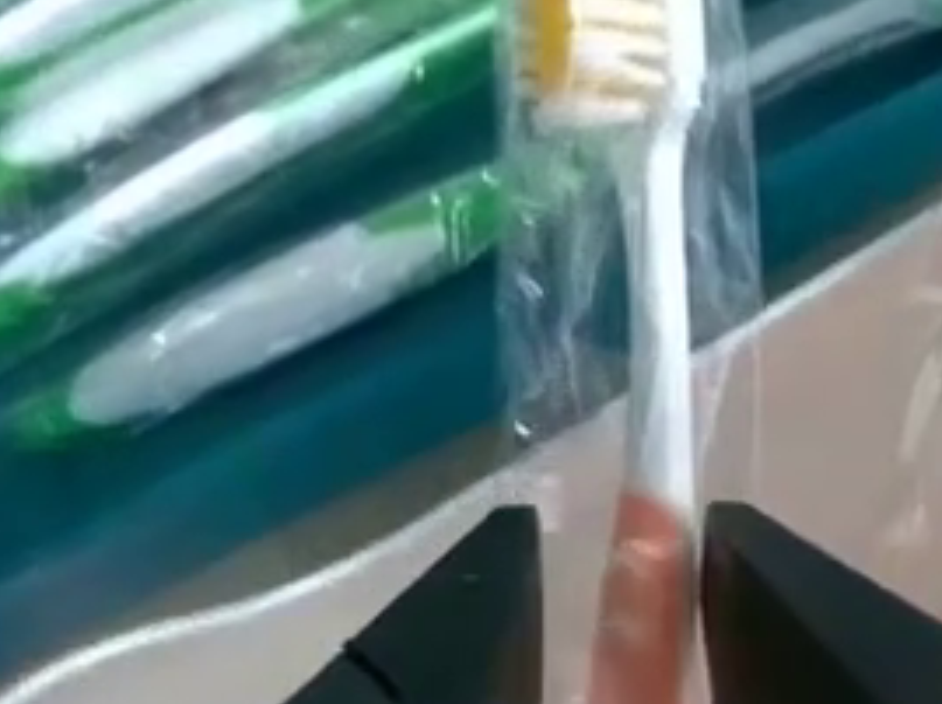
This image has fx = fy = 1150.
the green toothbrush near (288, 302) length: 3.1 in
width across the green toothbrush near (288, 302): 0.5 in
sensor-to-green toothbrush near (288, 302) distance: 6.6 in
